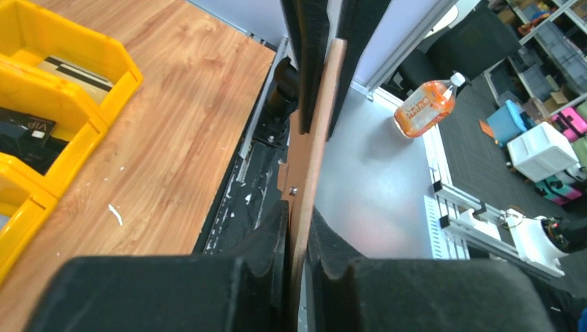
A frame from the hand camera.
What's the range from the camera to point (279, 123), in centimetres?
62.8cm
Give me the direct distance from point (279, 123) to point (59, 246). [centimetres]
41.4cm
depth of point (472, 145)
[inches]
121.6in
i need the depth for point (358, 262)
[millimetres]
35mm
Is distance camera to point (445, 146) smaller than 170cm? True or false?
False
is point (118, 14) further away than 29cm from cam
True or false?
True
